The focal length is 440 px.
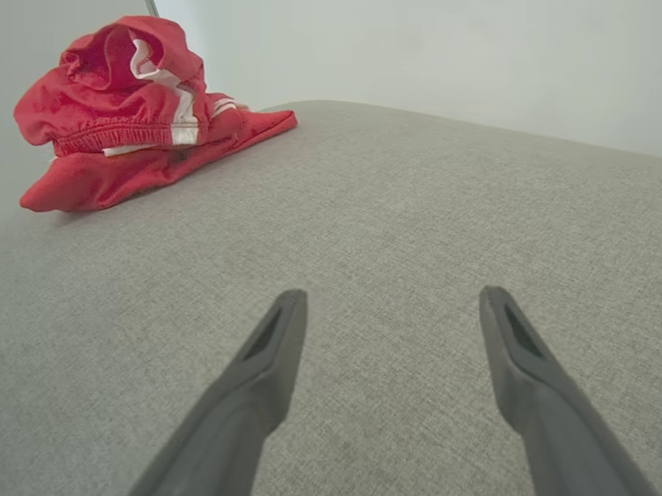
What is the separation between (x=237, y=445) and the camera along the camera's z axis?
0.240 ft

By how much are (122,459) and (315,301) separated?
0.10 metres

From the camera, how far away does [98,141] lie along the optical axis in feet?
1.16

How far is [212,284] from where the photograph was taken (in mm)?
237

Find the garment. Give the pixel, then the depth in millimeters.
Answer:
(118,116), 356 millimeters

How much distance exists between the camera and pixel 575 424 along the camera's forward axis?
6.3cm

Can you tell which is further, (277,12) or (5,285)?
(277,12)

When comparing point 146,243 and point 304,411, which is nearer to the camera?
point 304,411

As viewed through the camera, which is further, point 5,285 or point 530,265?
point 5,285

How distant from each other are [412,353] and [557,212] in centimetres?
12.6

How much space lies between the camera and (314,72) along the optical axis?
2.859ft

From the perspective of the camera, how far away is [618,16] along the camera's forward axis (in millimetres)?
437

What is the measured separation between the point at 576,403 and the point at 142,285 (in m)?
0.24

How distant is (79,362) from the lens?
217 mm

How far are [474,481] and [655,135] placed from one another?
0.50 m

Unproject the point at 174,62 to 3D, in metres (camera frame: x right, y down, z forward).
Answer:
(-0.116, -0.140, 0.366)

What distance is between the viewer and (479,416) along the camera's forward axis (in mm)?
135

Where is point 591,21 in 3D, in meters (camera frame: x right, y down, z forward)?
(0.290, -0.256, 0.459)
